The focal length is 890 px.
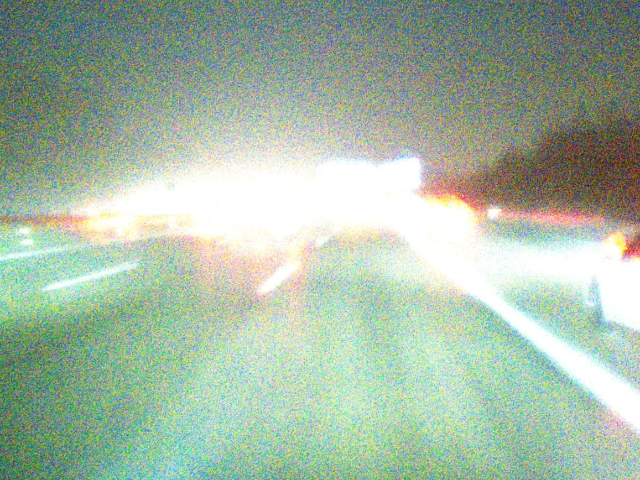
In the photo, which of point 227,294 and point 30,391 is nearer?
point 30,391

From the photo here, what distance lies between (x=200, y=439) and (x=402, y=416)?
58.1 inches

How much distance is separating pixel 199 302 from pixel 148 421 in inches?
288

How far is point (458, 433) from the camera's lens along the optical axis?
236 inches

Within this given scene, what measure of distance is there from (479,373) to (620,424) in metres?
1.89

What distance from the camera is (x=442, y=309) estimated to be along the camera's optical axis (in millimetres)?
12634

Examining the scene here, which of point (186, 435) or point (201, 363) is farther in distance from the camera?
point (201, 363)

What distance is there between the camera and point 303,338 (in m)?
10.1

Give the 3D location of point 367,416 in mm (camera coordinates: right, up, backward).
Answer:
(341, -1213, -6488)

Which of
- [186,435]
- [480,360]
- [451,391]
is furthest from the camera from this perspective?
[480,360]

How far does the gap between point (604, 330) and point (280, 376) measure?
439 centimetres

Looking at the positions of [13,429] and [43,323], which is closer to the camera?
[13,429]

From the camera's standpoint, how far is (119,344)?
32.1 feet

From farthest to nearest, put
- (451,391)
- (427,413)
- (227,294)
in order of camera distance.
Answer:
(227,294) → (451,391) → (427,413)

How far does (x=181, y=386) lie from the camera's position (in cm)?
749

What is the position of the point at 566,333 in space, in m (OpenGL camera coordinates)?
(2.77, -1.01, -9.92)

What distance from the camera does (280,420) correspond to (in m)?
6.33

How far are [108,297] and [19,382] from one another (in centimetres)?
674

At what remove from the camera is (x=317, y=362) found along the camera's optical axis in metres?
8.58

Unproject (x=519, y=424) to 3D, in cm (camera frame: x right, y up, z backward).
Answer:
(138, -122, -615)

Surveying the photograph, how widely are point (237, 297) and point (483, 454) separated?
9294 mm

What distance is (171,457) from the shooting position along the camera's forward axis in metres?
5.57

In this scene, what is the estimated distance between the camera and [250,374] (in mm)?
8007
